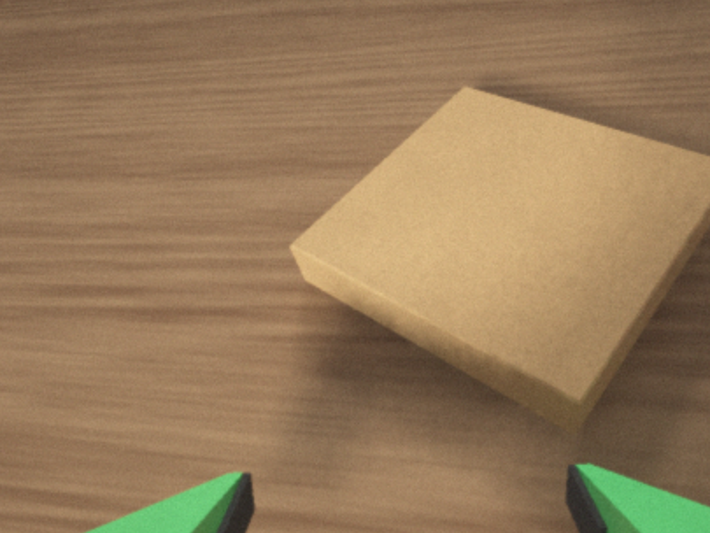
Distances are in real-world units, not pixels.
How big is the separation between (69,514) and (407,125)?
0.712 ft

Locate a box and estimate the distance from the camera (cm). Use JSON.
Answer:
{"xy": [518, 244], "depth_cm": 19.1}

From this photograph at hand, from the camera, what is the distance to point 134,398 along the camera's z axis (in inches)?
8.38

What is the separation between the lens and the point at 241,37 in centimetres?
39.1

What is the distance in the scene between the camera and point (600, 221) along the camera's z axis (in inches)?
7.46

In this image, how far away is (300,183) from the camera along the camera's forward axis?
276mm

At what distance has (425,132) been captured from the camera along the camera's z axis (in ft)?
0.80

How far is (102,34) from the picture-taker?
440 millimetres

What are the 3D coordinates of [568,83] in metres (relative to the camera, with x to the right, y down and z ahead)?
(0.108, -0.092, 0.282)

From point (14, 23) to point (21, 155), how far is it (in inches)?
8.04

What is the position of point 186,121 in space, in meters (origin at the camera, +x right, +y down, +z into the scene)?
(-0.093, -0.080, 0.335)

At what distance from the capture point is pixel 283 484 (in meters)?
0.18

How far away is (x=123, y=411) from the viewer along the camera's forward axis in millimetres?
210
